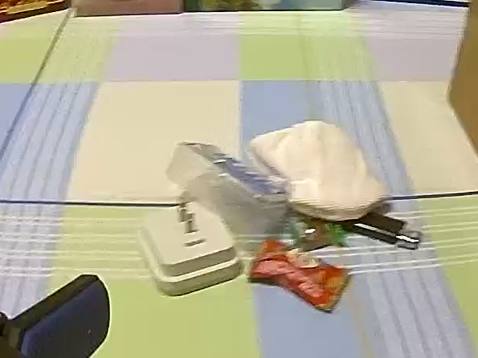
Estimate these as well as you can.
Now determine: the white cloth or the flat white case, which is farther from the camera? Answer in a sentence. The white cloth is farther.
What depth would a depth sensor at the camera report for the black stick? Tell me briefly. Close to 47.0 cm.
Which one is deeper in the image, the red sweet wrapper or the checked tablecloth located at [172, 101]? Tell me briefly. Probably the checked tablecloth.
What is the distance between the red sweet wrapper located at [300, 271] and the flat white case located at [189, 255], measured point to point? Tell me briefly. Best guess: 7.9 cm.
